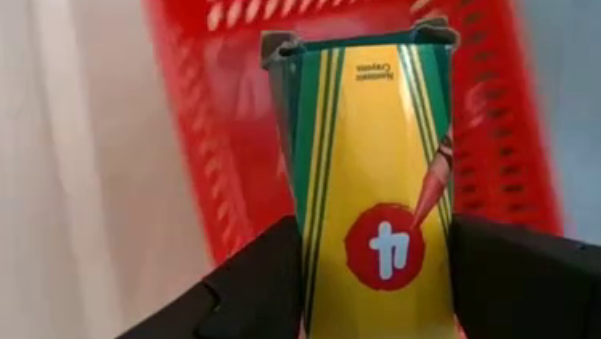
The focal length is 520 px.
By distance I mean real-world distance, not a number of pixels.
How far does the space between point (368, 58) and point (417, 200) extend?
25mm

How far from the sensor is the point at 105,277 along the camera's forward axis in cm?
19.8

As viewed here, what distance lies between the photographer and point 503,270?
0.077 metres

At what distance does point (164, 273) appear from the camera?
202 mm

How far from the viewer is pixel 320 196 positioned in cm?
8.9

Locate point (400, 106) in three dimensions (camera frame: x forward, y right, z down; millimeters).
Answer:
(86, 17, -11)

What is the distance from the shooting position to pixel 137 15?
19.6 centimetres

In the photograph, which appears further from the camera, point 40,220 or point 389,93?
point 40,220

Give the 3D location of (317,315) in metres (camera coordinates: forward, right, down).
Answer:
(0.092, 0.003, 0.025)

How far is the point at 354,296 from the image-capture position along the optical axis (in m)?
0.089

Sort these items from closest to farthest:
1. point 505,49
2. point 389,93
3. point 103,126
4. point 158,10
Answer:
point 389,93, point 158,10, point 505,49, point 103,126

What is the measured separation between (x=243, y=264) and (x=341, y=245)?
0.056 ft

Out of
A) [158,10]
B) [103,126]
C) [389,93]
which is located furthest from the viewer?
[103,126]

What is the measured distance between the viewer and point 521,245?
7.7 centimetres

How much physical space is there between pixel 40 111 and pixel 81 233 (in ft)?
0.151

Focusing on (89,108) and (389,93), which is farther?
(89,108)

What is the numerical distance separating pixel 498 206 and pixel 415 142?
0.124 m

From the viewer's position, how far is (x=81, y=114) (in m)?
0.194

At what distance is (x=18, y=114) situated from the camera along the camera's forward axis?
0.190 metres

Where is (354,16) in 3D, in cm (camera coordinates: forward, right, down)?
(20.1, 2.1, -6.0)

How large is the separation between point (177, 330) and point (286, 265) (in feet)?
0.083

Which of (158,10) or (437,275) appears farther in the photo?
(158,10)
